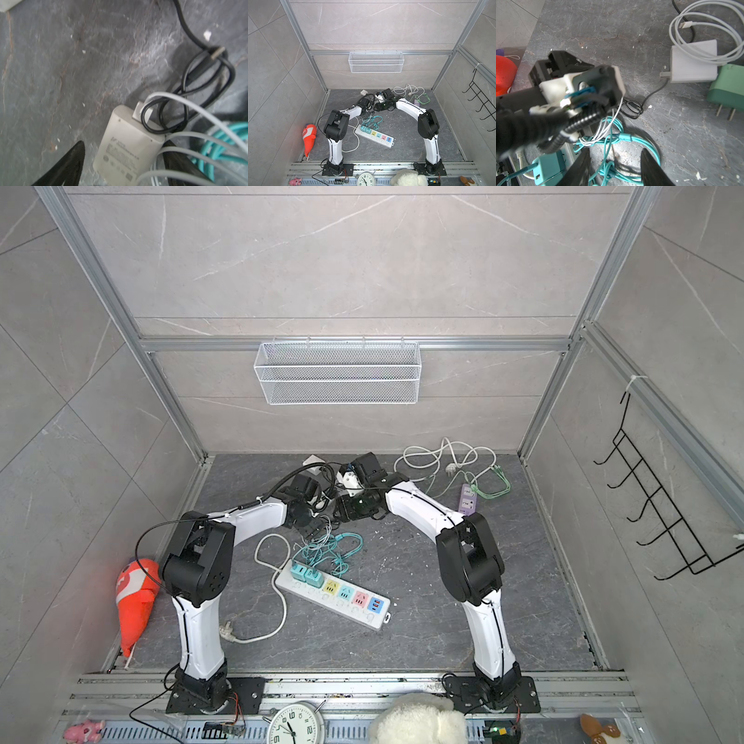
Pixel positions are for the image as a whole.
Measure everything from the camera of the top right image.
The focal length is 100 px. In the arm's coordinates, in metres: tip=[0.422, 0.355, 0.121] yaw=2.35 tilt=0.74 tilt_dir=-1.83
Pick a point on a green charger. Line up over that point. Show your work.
Green charger: at (737, 88)
Going straight down, the gripper lands at: (639, 130)
Offset right in the image ≈ 0.122 m
Offset up in the image ≈ 0.058 m
Image right, in the arm's axes = (cos(yaw), sin(yaw)) = (cos(2.35), sin(2.35)) = (-0.703, 0.711)
Image up, in the arm's axes = (-sin(yaw), cos(yaw)) = (-0.711, -0.703)
Move = offset right × image right + offset up × image up = 0.122 × (-0.703, 0.711) + 0.058 × (-0.711, -0.703) = (-0.127, 0.046) m
Goal = tip + move = (0.422, 0.355) + (-0.127, 0.046) = (0.295, 0.401) m
Length of the move = √((-0.127)² + 0.046²) = 0.135 m
Lined up before moving (within 0.02 m)? 0.135 ≥ 0.02, so no
